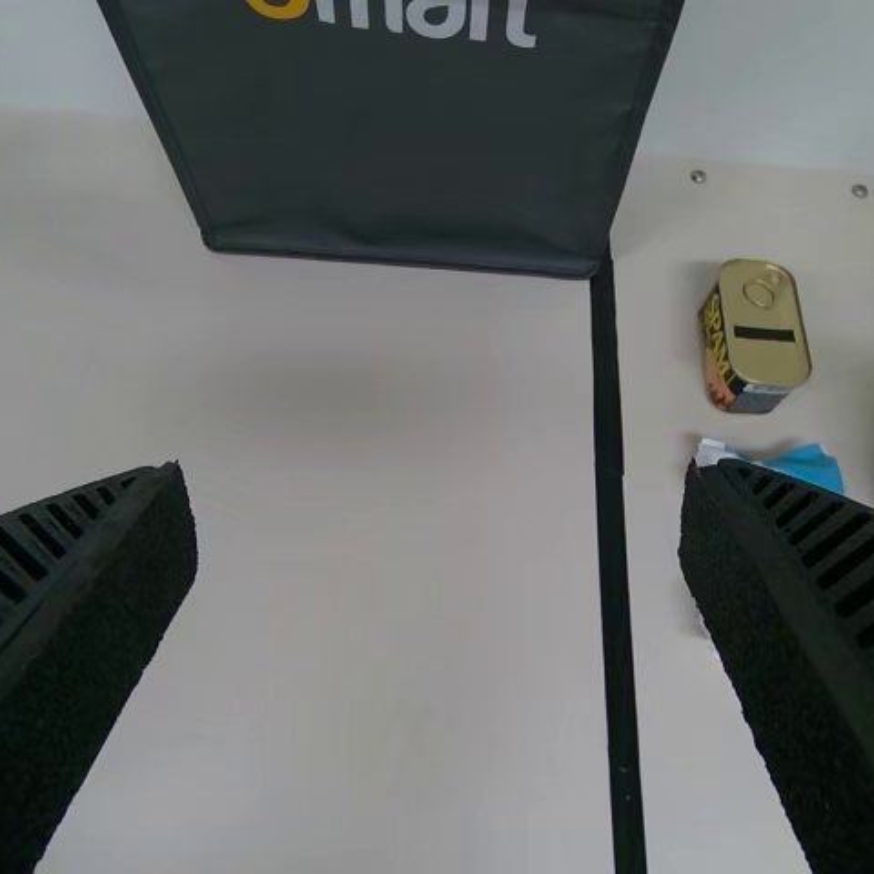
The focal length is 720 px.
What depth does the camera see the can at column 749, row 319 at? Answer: ~47.6 cm
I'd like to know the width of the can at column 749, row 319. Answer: ~6.4 cm
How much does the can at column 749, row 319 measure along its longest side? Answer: ~10.6 cm
